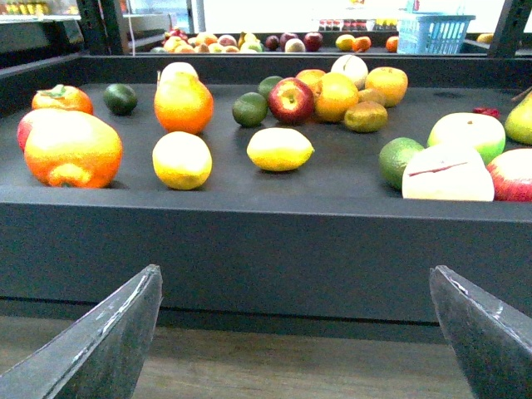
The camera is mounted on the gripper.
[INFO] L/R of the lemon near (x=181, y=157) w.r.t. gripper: left
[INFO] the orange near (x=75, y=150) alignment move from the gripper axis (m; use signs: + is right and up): (-0.20, -0.05)
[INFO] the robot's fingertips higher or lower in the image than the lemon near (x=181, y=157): lower
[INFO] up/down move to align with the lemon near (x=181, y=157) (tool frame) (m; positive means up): -0.07
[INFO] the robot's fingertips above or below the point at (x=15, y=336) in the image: above
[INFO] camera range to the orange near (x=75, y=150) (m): 0.33
